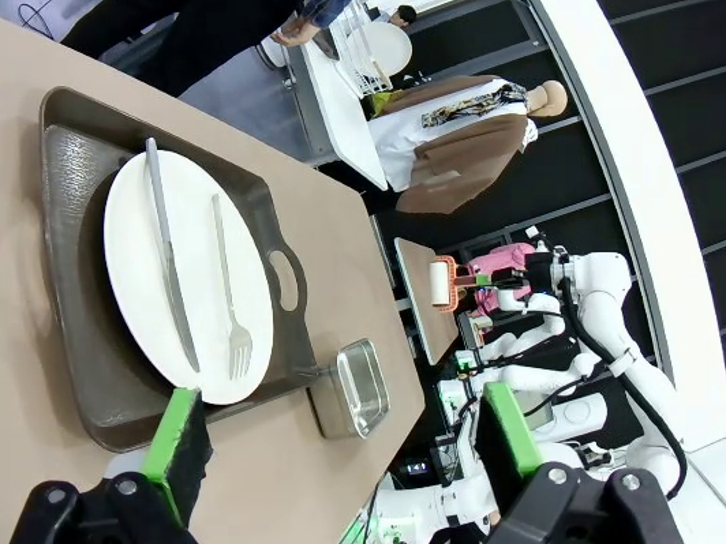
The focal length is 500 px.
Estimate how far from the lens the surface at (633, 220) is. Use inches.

162.8 in

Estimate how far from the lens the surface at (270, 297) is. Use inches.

24.6 in

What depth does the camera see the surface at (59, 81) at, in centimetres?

35.5 cm

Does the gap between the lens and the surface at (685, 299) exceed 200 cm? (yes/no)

yes

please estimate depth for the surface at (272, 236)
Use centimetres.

65.9 cm

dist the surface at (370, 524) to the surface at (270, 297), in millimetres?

691 mm

